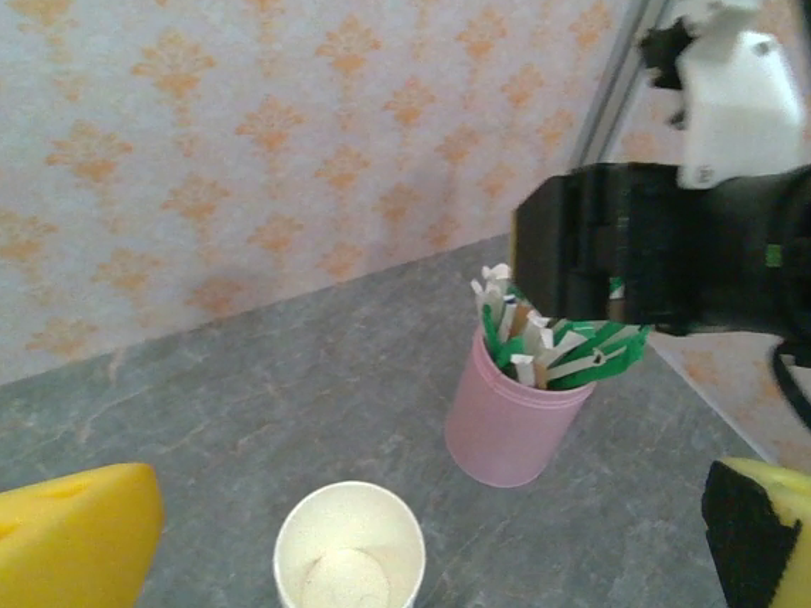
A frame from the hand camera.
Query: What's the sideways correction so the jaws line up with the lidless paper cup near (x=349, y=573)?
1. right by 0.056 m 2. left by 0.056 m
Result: 2. left by 0.056 m
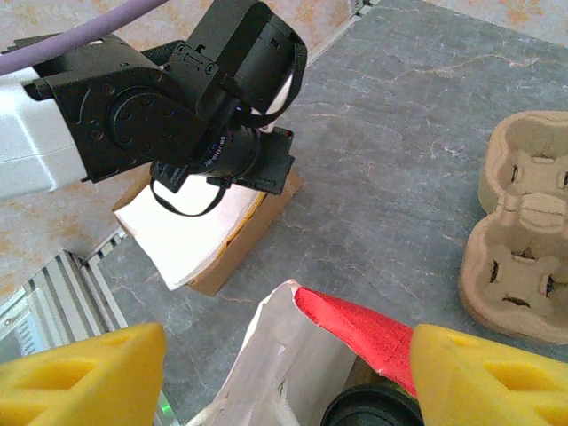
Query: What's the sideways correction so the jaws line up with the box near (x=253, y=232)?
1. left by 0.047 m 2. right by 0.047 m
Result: 1. left by 0.047 m
